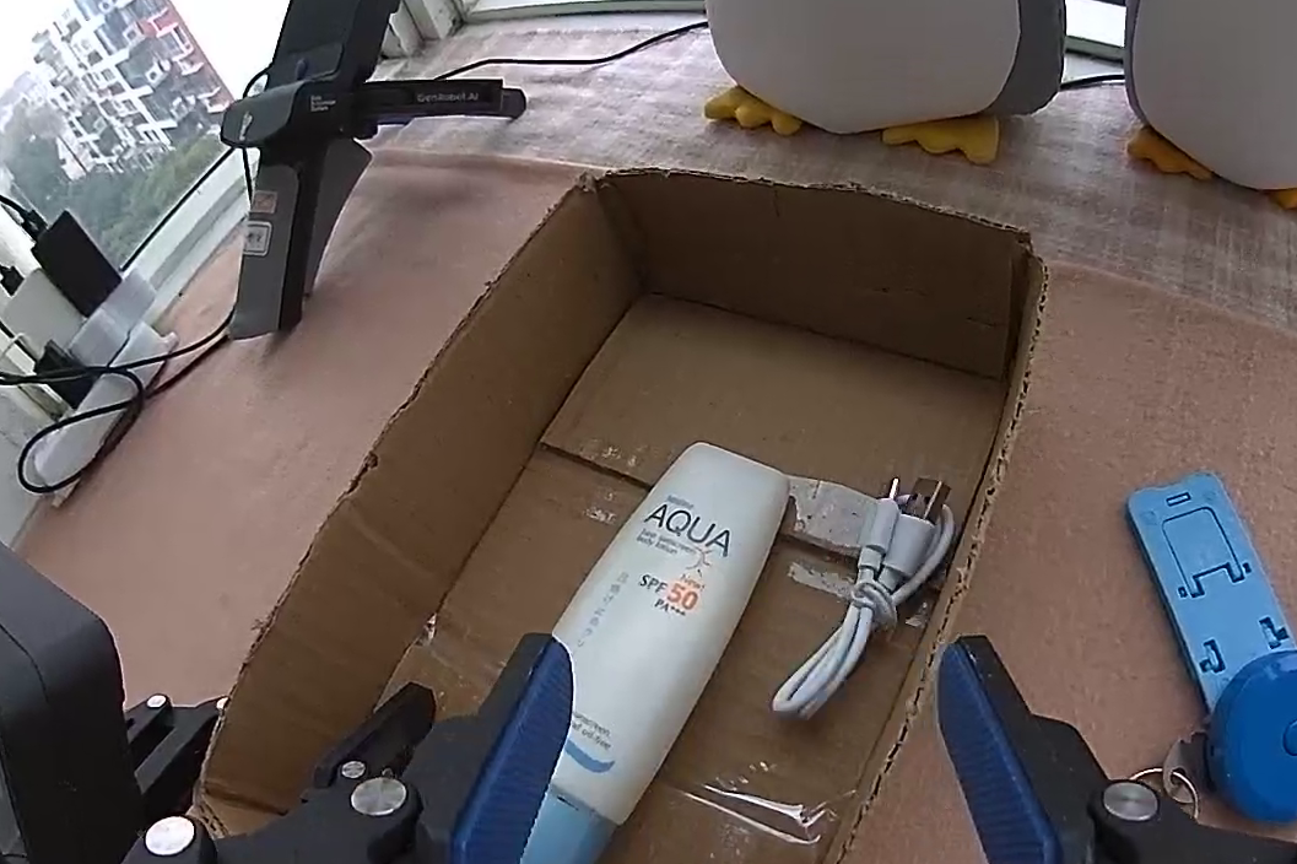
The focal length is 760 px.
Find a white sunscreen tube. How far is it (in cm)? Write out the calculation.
Location: (649, 622)
Edges: (552, 627), (692, 706)
Size in the image = √((692 − 552)² + (706 − 627)²) = 161 px
Real size ≈ 4.5 cm
Distance from the camera = focal length × real size ÷ size in the image = 760 × 4.5 ÷ 161 = 21.2 cm
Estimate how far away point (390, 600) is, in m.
0.227
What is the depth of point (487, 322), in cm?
23.7
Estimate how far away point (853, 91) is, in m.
0.316
